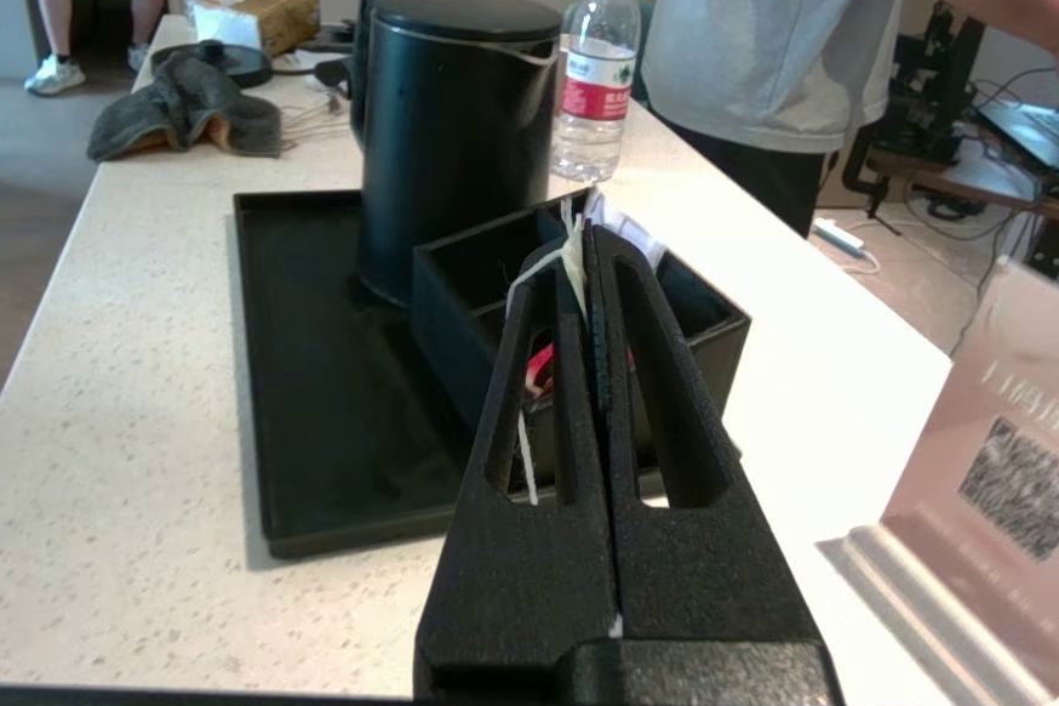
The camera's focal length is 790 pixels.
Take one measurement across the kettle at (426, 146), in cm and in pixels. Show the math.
Actual size ≈ 12.2 cm
Endpoints: (359, 141), (547, 156)
Size in the image = √((547 − 359)² + (156 − 141)²) = 189 px
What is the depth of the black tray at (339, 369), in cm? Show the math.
Actual size ≈ 10.1 cm
Endpoints: (251, 377), (426, 362)
Size in the image = √((426 − 251)² + (377 − 362)²) = 176 px
Depth = focal length × actual size ÷ size in the image = 790 × 10.1 ÷ 176 = 45.3 cm
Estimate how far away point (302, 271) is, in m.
0.56
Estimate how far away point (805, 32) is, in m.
0.97
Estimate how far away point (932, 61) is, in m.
1.08
